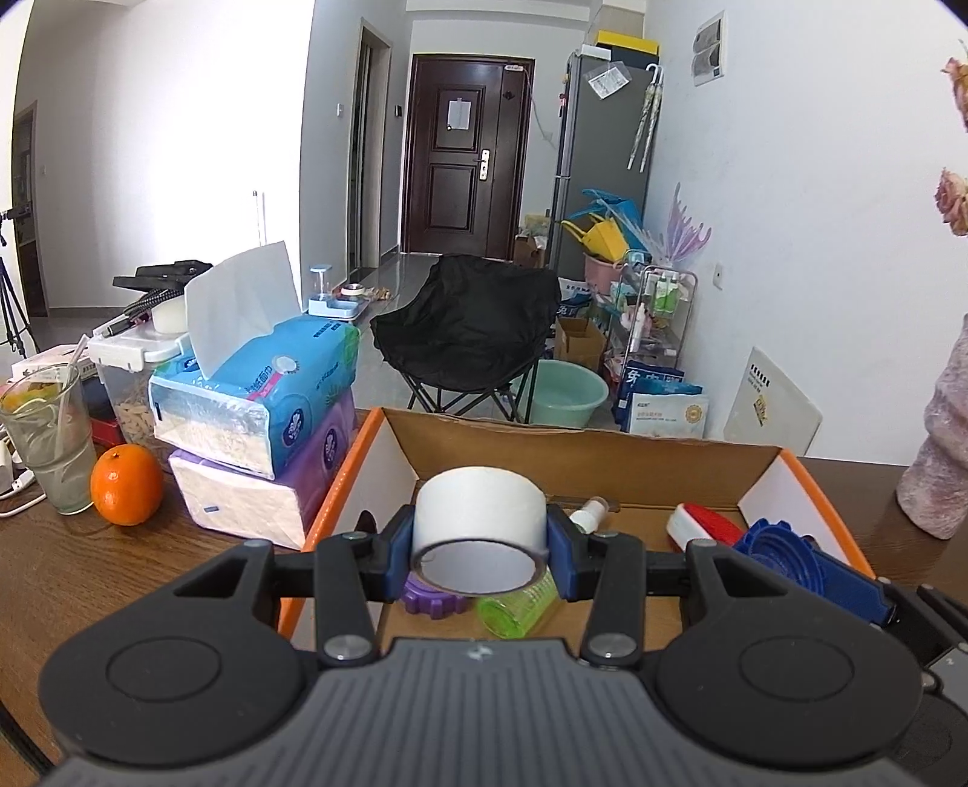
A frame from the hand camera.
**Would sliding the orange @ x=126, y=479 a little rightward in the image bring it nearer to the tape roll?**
yes

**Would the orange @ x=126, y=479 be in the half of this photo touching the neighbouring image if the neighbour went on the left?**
yes

